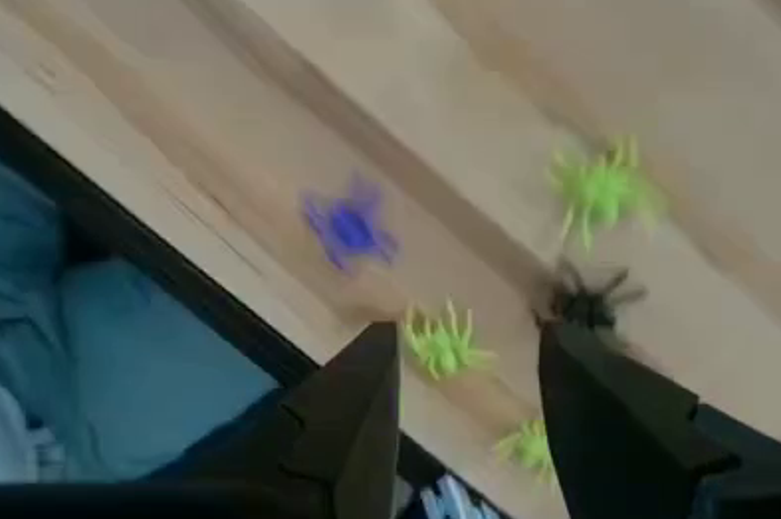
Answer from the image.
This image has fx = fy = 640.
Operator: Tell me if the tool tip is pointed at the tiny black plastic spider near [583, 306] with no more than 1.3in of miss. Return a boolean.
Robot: false
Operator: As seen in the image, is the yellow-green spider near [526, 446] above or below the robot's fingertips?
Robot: below
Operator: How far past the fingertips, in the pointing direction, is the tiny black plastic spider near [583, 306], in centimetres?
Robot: about 8.3cm
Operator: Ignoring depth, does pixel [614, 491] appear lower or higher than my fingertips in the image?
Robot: lower
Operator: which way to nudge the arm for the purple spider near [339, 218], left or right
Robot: left
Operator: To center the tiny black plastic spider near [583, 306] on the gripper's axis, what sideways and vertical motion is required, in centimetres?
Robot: 4.1cm right, then 3.4cm down
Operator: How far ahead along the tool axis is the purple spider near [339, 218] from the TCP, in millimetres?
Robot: about 103mm
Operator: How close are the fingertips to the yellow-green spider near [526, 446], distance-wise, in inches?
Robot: about 5.6in
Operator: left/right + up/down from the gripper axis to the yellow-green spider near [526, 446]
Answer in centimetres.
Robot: 2.9cm right, then 9.9cm down
